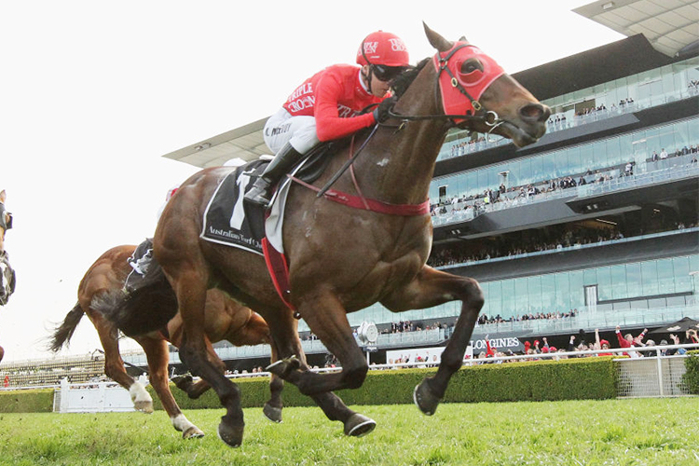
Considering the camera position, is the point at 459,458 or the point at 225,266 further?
the point at 225,266

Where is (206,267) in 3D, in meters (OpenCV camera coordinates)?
(-1.04, 0.25, 5.23)

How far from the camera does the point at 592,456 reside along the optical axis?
12.8ft

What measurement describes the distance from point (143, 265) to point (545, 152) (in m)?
27.9

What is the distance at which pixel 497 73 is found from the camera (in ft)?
13.2

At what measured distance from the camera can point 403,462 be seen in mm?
4031

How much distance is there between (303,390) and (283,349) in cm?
103

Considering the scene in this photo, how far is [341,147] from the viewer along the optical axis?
4.60 meters

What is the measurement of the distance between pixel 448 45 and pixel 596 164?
28.5 metres

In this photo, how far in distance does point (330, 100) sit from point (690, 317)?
24826 millimetres

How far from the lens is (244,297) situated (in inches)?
212

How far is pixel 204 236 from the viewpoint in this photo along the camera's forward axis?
512 cm

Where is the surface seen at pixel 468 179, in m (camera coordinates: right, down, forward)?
(5.93, -2.68, 35.84)

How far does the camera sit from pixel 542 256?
32219mm

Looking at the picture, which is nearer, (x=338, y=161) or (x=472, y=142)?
(x=338, y=161)

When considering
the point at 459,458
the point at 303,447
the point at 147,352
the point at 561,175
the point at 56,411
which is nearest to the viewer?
the point at 459,458

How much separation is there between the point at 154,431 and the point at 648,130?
26931 mm

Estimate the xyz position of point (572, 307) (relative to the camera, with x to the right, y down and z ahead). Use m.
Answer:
(9.31, 3.09, 29.95)

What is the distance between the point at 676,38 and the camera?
3030 centimetres

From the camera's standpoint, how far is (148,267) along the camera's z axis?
6.15m

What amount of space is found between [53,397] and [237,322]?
697 inches

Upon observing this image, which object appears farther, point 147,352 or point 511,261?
point 511,261

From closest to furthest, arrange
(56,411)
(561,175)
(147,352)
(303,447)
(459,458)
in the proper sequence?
(459,458) < (303,447) < (147,352) < (56,411) < (561,175)
